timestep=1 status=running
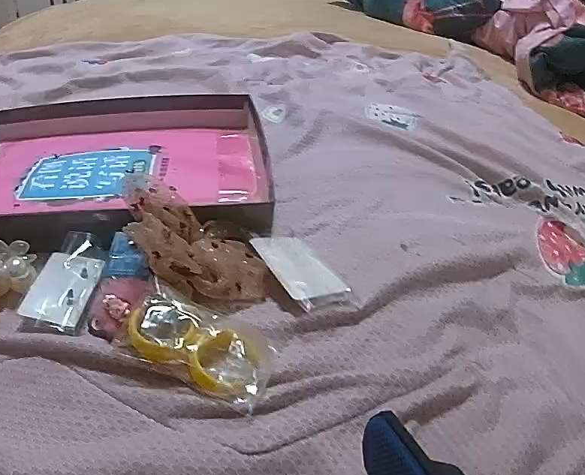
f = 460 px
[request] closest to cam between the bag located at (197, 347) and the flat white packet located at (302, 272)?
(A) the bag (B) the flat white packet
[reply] A
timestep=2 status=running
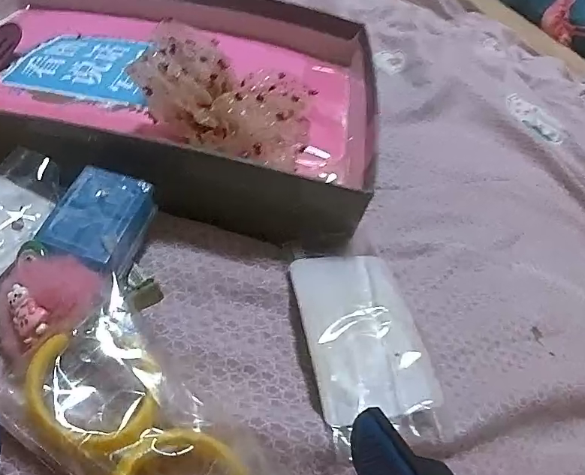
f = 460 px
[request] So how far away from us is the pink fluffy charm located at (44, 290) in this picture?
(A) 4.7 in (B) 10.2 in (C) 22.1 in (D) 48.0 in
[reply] A
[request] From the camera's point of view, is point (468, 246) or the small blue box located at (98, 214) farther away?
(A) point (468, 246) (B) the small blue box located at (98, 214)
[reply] A
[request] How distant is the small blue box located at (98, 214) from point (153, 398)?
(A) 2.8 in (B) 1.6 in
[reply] A
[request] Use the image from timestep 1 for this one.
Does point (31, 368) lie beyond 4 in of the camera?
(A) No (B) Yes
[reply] B
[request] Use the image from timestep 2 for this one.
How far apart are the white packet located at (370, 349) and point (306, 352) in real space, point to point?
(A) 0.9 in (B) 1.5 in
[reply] A
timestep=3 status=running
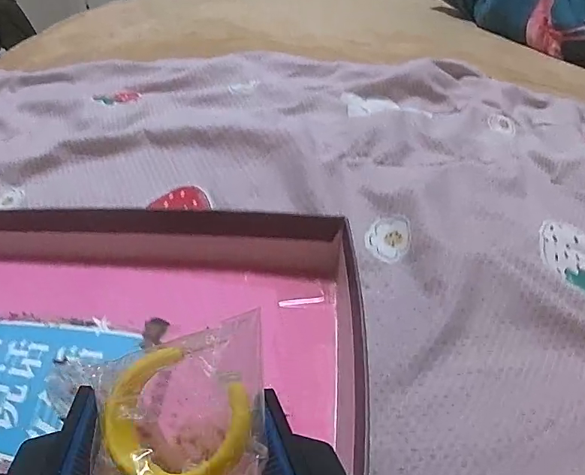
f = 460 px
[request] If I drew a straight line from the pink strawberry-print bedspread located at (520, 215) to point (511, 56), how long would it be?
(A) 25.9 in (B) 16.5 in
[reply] A
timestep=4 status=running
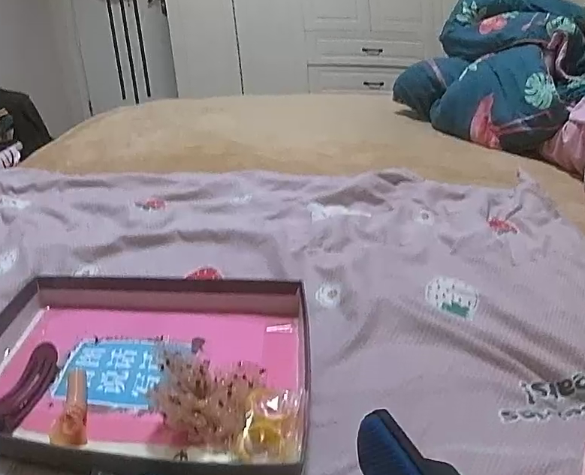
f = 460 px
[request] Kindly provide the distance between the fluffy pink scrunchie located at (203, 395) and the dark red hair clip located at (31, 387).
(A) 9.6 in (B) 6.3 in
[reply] B
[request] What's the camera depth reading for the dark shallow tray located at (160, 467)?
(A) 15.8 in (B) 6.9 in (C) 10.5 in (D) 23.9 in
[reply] C
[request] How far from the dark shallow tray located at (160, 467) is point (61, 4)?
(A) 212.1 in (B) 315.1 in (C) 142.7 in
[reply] C
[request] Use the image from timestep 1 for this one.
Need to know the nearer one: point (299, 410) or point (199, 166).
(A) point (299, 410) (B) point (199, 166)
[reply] A
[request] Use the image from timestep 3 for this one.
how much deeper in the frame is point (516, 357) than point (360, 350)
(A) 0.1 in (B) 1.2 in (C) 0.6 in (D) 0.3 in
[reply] B
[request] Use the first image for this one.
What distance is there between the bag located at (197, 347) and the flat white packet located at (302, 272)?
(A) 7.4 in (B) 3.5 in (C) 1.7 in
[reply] B
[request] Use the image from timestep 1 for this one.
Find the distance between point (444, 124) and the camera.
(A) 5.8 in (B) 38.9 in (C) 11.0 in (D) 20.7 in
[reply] D
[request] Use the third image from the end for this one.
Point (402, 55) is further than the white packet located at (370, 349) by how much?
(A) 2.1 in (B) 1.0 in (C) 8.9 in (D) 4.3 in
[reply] C
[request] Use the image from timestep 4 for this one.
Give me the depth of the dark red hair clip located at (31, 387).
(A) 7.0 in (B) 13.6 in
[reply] B
